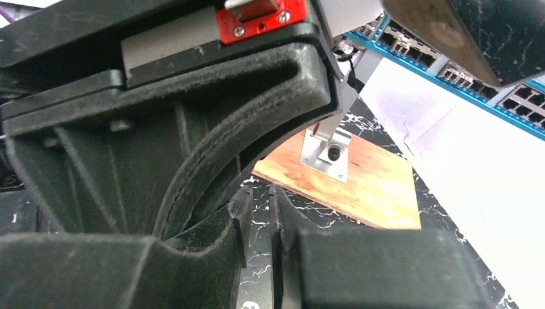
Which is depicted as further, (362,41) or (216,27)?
(362,41)

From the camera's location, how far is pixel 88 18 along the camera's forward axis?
0.212ft

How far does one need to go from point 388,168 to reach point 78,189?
604 millimetres

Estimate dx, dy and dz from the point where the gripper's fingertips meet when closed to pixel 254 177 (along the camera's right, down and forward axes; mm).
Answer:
(-23, 16, 326)

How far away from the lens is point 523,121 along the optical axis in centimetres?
27.2

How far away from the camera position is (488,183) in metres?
0.560

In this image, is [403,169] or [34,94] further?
[403,169]

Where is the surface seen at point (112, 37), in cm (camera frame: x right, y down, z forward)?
(-3.9, -2.9, 6.7)

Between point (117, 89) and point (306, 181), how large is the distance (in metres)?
0.441

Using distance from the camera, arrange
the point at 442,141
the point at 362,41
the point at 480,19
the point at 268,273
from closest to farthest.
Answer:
the point at 480,19
the point at 362,41
the point at 268,273
the point at 442,141

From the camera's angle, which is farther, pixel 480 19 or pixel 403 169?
pixel 403 169

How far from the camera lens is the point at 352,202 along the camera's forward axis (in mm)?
507

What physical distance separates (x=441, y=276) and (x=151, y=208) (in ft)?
0.267

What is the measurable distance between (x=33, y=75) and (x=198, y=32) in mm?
55

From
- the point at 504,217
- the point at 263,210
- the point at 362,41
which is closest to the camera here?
the point at 362,41

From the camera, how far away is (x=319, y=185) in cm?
50.2

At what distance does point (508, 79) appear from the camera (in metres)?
0.064

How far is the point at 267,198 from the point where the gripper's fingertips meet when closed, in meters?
0.314

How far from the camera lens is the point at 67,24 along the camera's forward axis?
0.219 feet

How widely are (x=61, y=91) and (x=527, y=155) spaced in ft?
2.224

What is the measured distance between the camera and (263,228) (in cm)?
42.2

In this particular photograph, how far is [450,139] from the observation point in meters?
0.627

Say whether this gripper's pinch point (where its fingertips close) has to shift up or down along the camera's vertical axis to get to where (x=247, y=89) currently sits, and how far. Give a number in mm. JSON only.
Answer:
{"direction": "up", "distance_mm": 34}

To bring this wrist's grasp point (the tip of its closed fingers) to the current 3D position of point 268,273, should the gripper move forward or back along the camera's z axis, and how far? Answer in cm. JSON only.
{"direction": "forward", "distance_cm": 23.2}

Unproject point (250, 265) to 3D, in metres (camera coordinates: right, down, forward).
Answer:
(-0.031, 0.147, 0.380)

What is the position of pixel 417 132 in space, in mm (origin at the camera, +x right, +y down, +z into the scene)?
(361, -61, 693)

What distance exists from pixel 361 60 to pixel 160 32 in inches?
15.01
